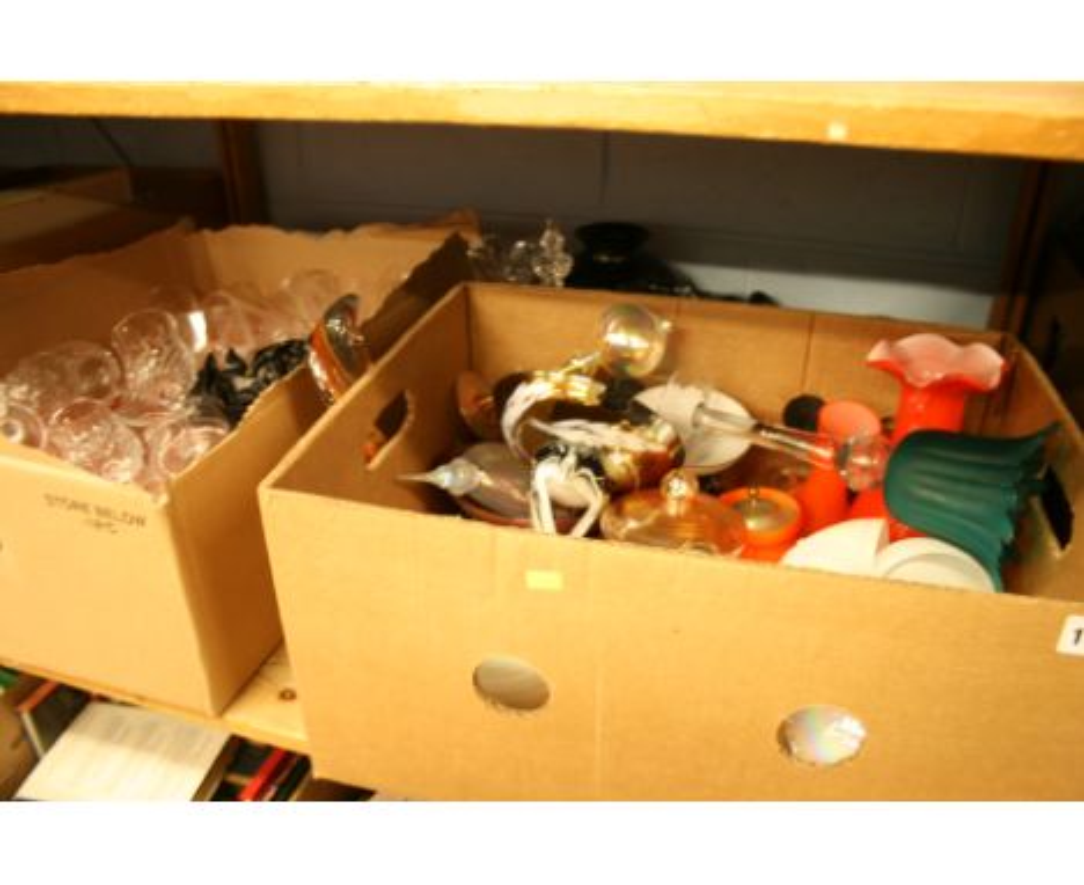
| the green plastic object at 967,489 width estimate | 105 millimeters |
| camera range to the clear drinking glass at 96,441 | 993 millimeters |
